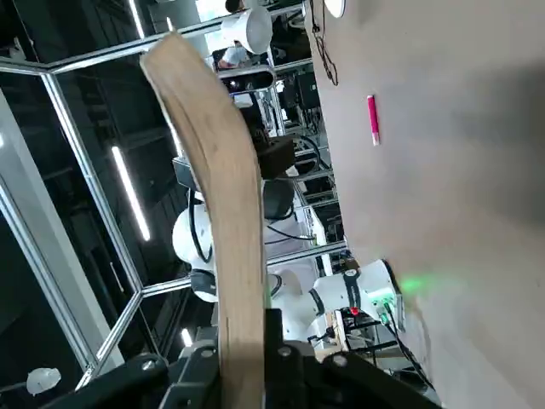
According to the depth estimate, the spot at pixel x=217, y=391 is 10.6 cm from the camera.
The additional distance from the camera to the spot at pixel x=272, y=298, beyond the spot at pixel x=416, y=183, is 36.8 cm.
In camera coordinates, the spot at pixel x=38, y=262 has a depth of 112.4 cm.
